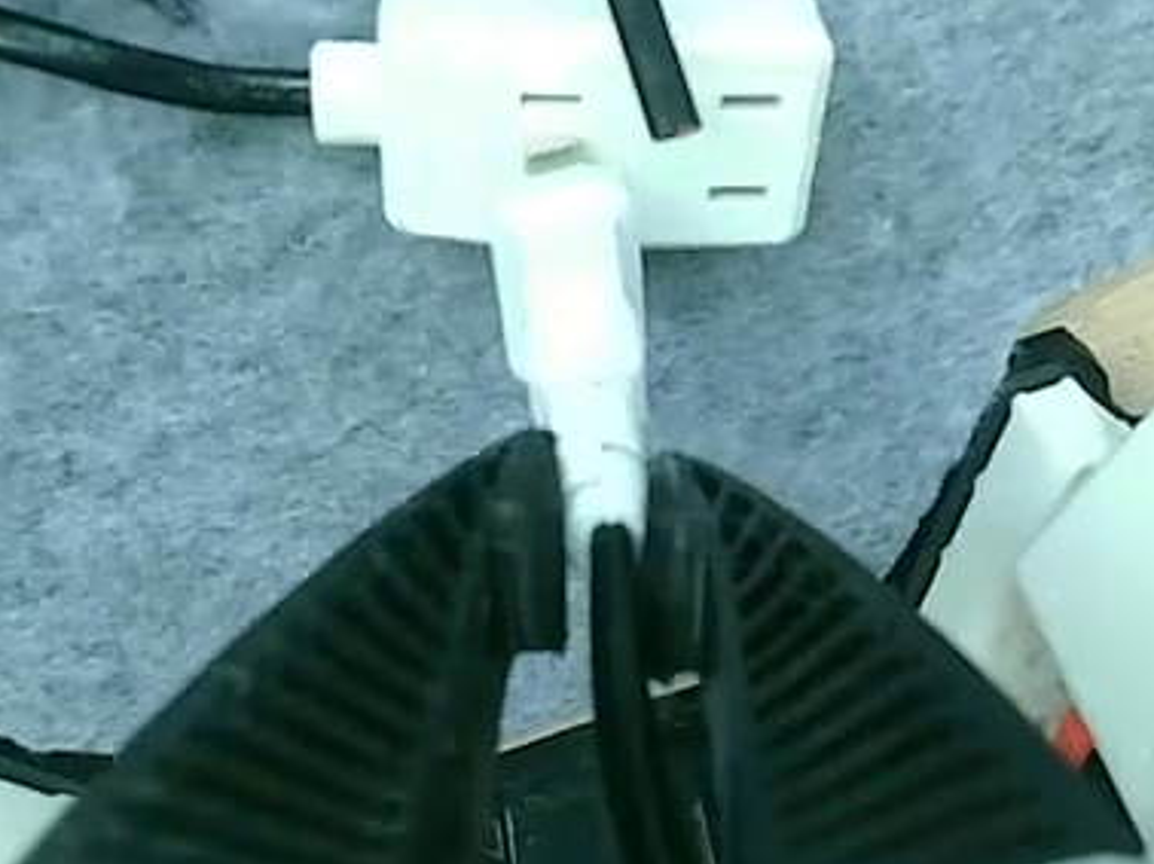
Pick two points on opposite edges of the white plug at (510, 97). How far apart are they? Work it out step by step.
Physical size ~ 5.6 cm
Edge pixels: (311, 91), (824, 107)
Apparent size = sqrt((824 - 311)**2 + (107 - 91)**2) = 513 px
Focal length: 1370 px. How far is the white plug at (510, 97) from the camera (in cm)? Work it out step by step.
Distance from the camera = focal length * physical size / apparent size = 1370 * 5.6 / 513 = 15.0 cm
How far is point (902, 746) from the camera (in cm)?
9.1
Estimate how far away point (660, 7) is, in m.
0.142
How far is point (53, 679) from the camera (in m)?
0.195
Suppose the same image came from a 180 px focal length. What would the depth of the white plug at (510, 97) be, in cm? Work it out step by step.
Distance from the camera = focal length * physical size / apparent size = 180 * 5.6 / 513 = 2.0 cm
